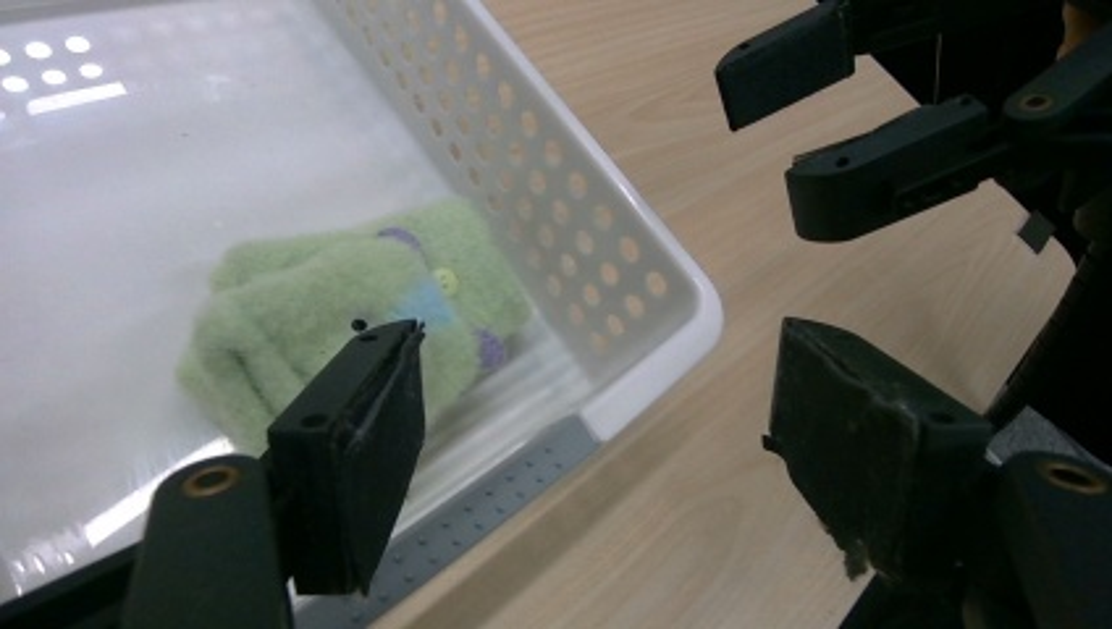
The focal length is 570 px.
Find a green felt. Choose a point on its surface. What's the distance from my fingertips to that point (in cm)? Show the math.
Where the fingertips would meet: at (607, 347), depth: about 11.2 cm
Green felt: at (300, 284), depth: about 16.3 cm
Ahead = object depth - fingertip depth = 16.3 - 11.2 = 5.1 cm
Right of the fingertips: about -8.3 cm
Down from the fingertips: about -1.5 cm
Total distance = sqrt(ahead^2 + right^2 + down^2) = sqrt(5.1^2 + (-8.3)^2 + (-1.5)^2) = 9.9 cm
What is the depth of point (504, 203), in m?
0.236
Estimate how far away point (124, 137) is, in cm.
22.4
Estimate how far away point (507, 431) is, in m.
0.220
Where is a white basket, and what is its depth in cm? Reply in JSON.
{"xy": [218, 124], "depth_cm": 24.1}
